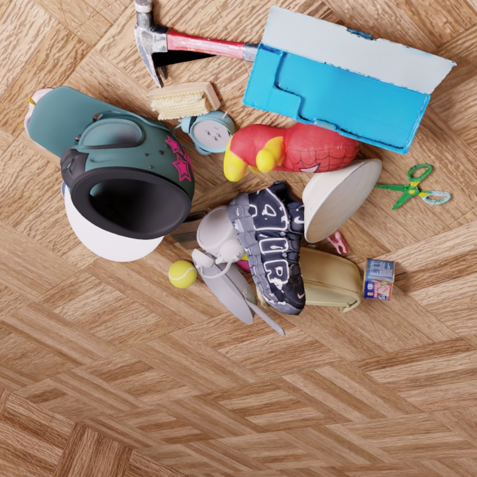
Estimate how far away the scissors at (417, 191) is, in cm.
103.4
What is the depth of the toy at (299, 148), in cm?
95.1
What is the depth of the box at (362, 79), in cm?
81.7
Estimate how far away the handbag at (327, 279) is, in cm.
125.9
